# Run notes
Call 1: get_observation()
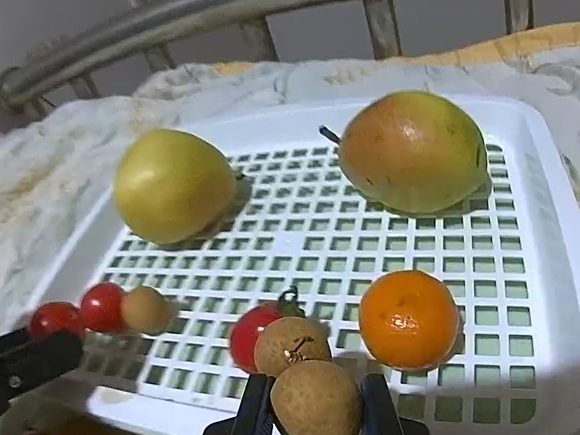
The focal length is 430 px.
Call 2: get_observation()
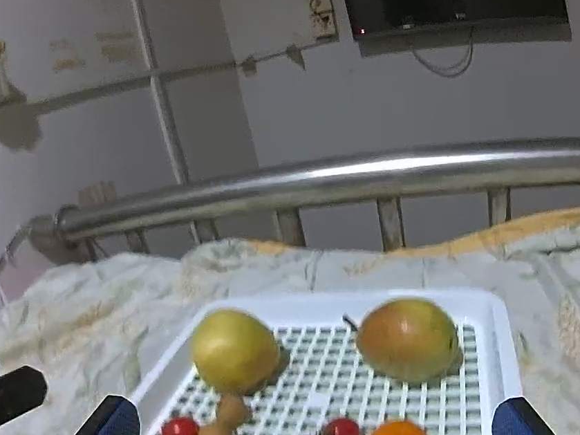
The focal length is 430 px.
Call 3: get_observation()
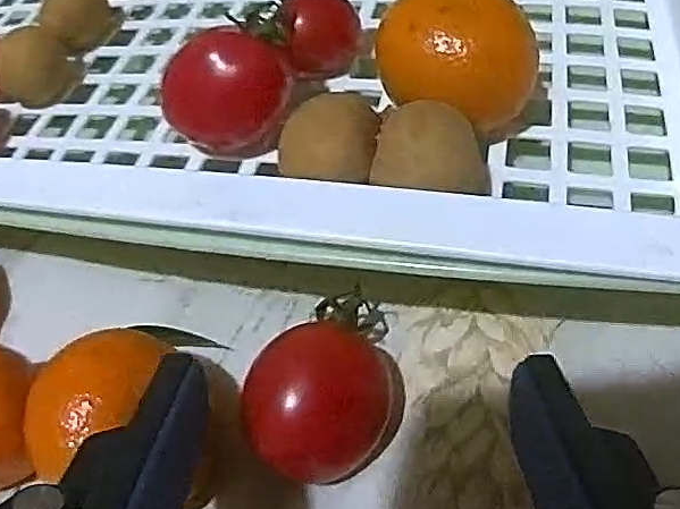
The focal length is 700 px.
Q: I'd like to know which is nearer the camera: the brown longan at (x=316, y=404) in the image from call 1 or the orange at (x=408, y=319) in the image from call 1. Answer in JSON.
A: {"answer": "brown longan"}
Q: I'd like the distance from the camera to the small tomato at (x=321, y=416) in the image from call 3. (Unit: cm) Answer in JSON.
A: {"answer_cm": 12.3}
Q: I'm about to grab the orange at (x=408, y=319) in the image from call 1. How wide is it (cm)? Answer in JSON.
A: {"answer_cm": 4.1}
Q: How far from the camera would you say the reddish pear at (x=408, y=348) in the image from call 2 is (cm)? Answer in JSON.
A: {"answer_cm": 30.7}
